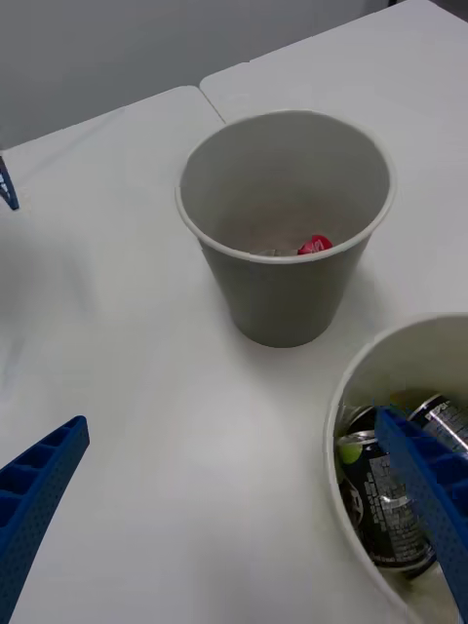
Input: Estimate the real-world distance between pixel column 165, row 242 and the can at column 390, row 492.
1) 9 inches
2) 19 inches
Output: 2)
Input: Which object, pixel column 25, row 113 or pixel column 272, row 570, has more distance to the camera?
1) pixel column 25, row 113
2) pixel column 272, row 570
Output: 1)
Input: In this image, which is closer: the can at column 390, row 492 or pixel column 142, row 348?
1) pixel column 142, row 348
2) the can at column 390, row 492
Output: 2)
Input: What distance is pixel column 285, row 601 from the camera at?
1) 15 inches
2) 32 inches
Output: 1)
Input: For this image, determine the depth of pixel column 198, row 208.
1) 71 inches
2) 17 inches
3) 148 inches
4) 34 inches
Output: 2)
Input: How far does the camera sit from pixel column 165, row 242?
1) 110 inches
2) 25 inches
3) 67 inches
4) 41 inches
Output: 2)
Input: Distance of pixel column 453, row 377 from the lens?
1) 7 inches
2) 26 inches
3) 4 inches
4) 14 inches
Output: 4)
